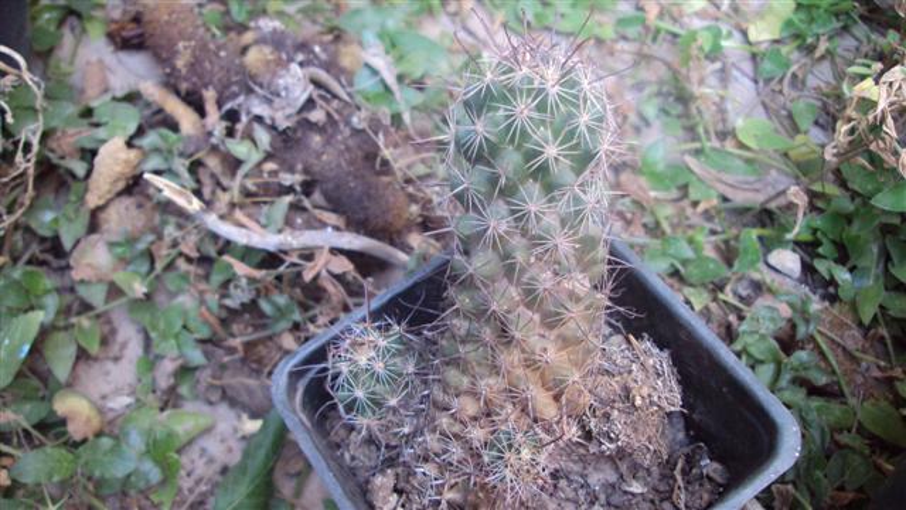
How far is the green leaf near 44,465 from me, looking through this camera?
317 millimeters
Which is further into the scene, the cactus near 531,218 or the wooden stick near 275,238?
the wooden stick
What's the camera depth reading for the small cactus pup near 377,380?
273 millimeters
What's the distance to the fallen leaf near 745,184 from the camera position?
362 millimeters
